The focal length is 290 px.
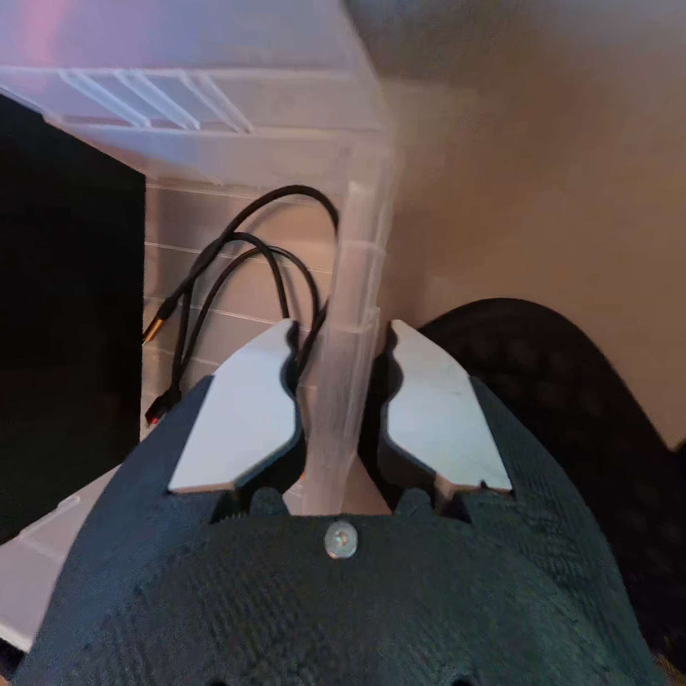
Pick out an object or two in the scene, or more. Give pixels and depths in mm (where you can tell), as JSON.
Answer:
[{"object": "gold plug", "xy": [154, 328], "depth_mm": 184}, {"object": "red-tipped plug", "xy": [158, 410]}, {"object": "clear plastic bin", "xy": [214, 215]}]

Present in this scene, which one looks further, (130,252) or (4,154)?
(130,252)

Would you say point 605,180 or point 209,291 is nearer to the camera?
point 605,180

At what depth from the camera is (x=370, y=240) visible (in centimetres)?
10.5

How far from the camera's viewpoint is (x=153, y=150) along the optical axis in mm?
137

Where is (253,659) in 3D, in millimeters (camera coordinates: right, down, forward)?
(-12, 42, 38)

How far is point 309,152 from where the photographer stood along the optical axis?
11.3 centimetres

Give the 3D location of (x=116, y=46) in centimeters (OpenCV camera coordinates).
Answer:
(-6.0, -7.9, 7.6)

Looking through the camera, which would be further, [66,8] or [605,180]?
[605,180]

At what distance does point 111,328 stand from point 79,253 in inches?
1.74

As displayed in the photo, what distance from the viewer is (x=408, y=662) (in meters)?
0.038

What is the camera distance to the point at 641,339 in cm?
13.1

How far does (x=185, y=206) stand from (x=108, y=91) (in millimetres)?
81

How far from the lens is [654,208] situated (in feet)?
0.401

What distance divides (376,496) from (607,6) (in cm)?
25.2

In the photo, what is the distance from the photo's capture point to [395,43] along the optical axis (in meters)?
0.135

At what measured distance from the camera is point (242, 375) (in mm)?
93
